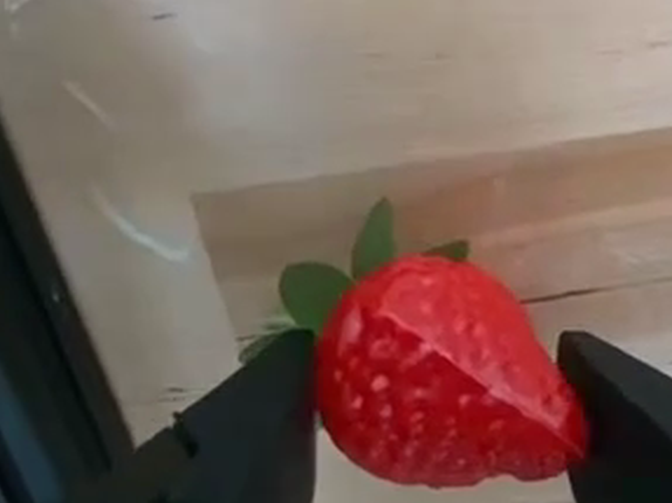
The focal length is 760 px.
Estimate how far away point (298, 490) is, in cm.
9.0
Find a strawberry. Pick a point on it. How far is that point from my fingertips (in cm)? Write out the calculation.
Where the fingertips would meet: at (437, 364), depth ≈ 11.0 cm
Strawberry: at (446, 401), depth ≈ 9.0 cm
Forward = object depth - fingertip depth = 9.0 - 11.0 = -2.0 cm
Right of the fingertips ≈ -0.1 cm
Down from the fingertips ≈ 0.1 cm
Straight-line distance = sqrt(forward^2 + right^2 + down^2) = sqrt((-2.0)^2 + (-0.1)^2 + 0.1^2) = 2.0 cm
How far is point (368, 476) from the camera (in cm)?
14.2
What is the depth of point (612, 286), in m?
0.114
